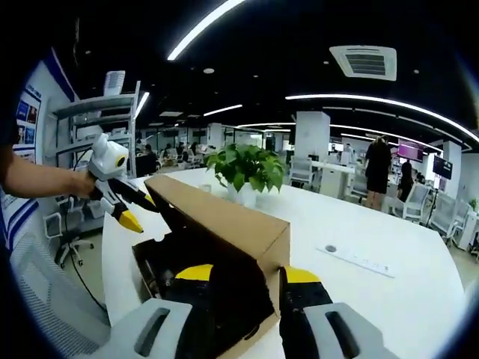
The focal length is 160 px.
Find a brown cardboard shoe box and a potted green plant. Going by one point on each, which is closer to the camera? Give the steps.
Brown cardboard shoe box: at (245, 231), depth ~ 12.0 cm
Potted green plant: at (250, 168), depth ~ 65.7 cm
Compare the depths: 12.0 < 65.7
Closer to the camera: brown cardboard shoe box
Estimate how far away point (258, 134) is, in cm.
573.5
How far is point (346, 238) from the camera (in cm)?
49.0
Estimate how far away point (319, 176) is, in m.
3.218
